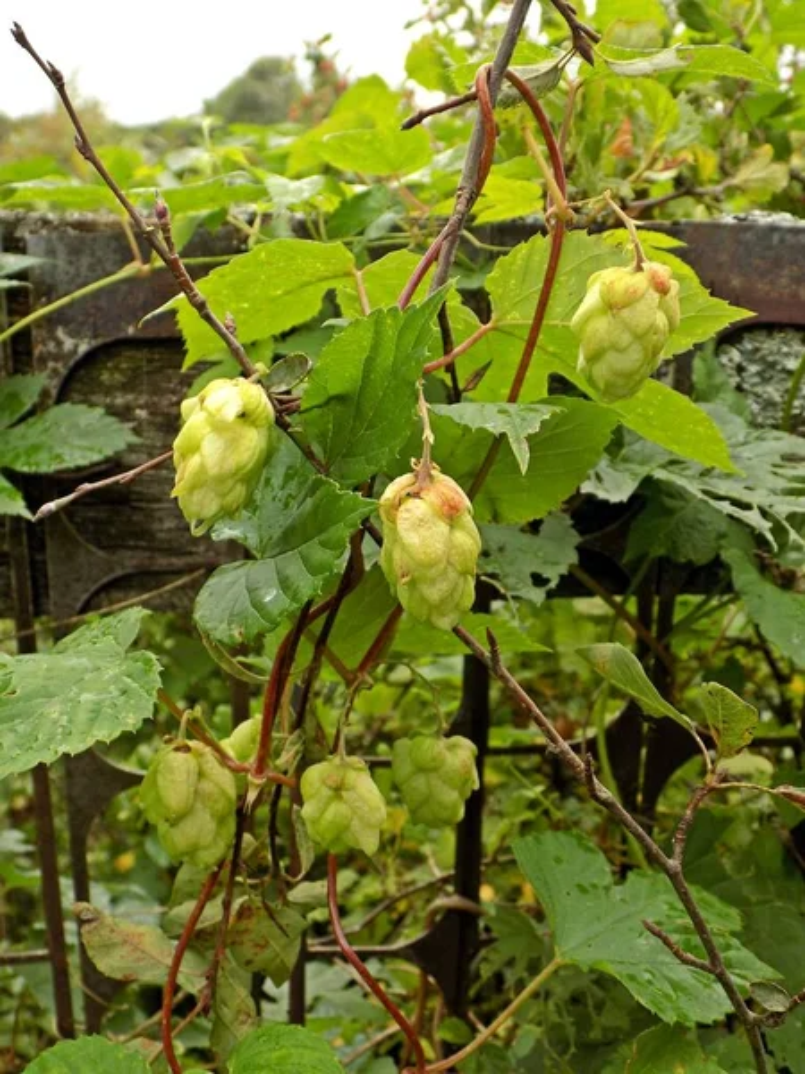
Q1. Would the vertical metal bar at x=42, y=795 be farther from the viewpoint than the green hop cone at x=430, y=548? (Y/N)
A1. Y.

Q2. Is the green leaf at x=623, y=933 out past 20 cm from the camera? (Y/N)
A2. Y.

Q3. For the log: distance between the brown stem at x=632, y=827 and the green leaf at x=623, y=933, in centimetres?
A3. Roughly 9.5 cm.

